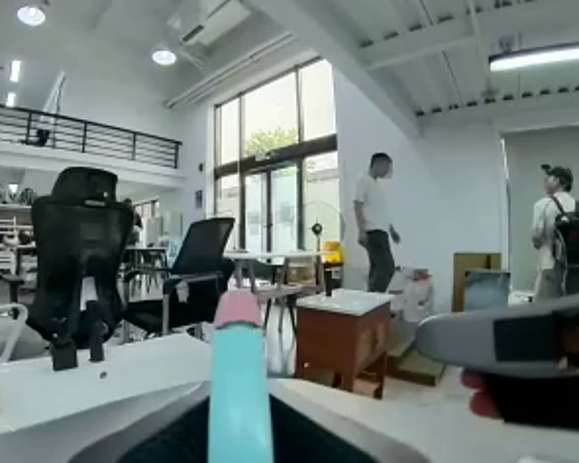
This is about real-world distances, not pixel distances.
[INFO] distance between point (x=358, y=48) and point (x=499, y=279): 2.73 m.
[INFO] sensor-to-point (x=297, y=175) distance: 5.33 m.
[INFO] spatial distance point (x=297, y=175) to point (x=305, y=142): 0.61 m.
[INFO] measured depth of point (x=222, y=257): 1.58 m.
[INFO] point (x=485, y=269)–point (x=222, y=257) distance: 3.09 m.
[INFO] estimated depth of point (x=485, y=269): 3.20 m.
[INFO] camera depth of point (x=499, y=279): 2.98 m.
